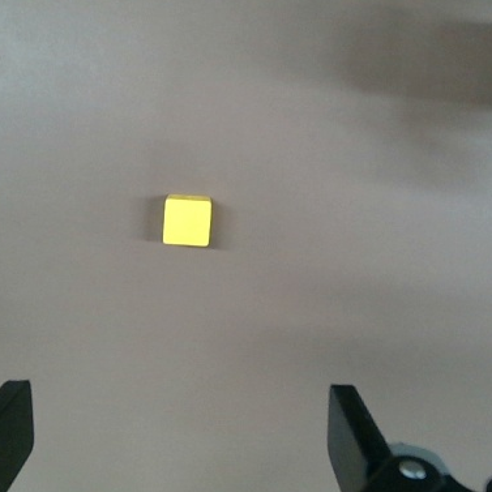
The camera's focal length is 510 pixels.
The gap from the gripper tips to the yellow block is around 15.3in.
